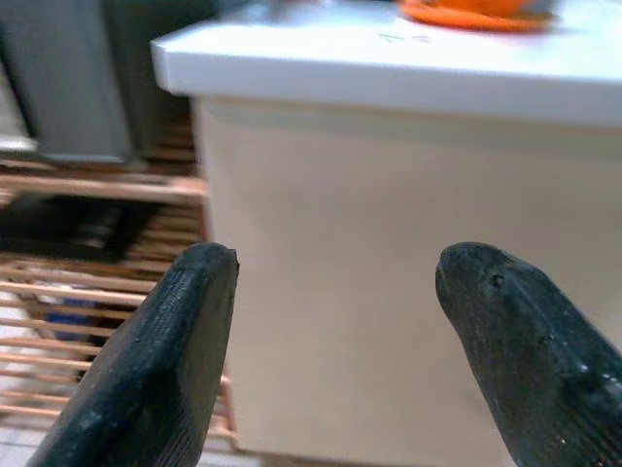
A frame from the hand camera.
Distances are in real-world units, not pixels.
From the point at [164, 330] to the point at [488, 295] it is 60mm.
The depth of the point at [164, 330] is 62mm.
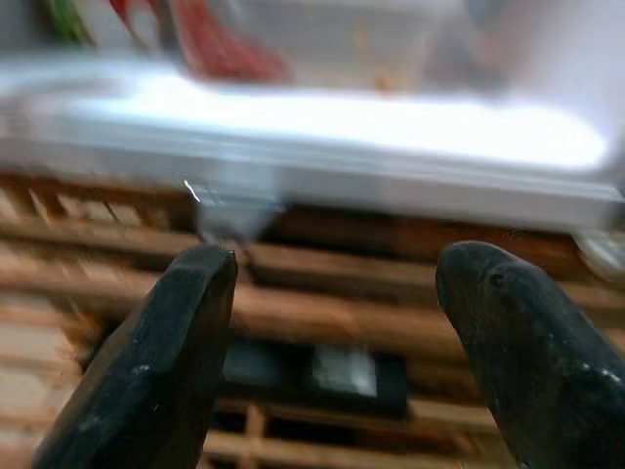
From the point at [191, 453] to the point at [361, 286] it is 117mm.
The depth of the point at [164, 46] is 286mm.
